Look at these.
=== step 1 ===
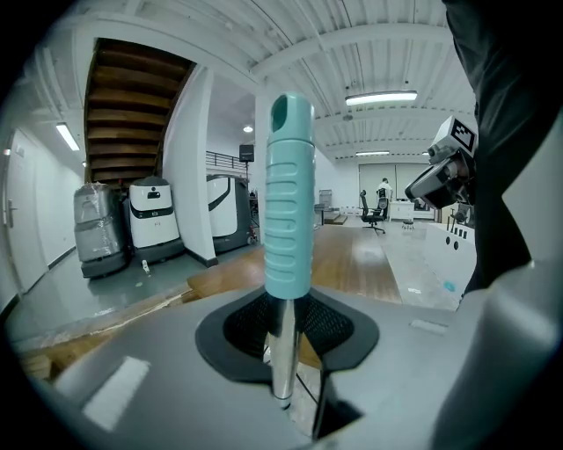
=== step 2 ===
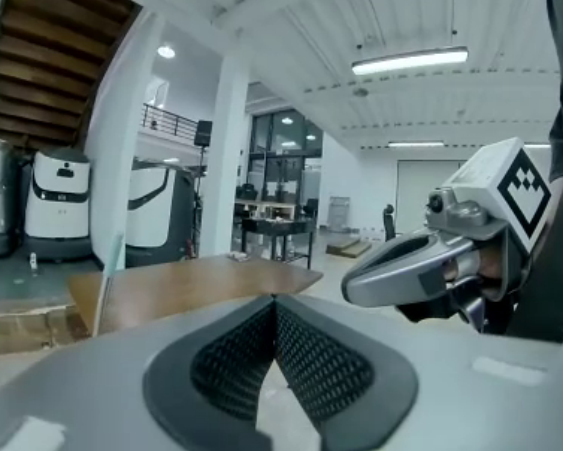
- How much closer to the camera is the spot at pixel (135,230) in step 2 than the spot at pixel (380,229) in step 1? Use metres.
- 1.37 meters
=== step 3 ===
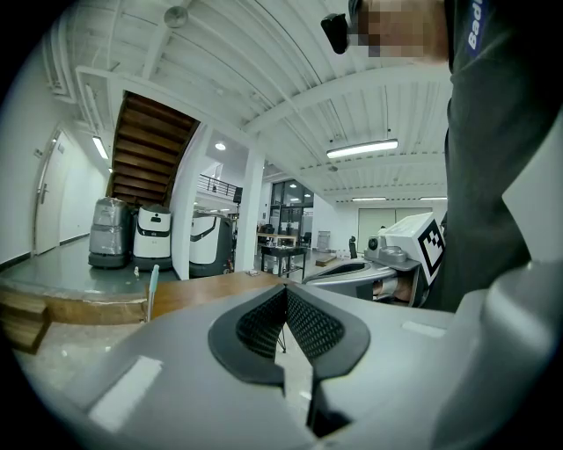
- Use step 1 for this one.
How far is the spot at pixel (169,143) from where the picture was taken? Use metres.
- about 1.60 meters
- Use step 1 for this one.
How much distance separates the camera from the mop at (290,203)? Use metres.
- about 0.07 meters
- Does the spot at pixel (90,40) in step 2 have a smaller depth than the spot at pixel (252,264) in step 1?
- no
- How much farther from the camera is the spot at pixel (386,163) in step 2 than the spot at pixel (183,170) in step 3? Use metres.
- 3.25 meters
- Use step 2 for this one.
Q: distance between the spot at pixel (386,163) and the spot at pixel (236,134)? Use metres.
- about 4.52 meters
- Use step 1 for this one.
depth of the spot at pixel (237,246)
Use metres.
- about 1.85 meters
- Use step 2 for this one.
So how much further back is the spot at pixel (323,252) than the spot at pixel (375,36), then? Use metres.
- about 3.21 meters
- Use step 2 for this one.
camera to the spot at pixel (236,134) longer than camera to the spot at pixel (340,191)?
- no
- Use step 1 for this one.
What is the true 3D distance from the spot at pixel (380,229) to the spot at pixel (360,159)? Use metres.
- about 3.24 meters
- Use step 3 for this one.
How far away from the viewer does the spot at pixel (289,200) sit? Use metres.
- about 6.21 meters
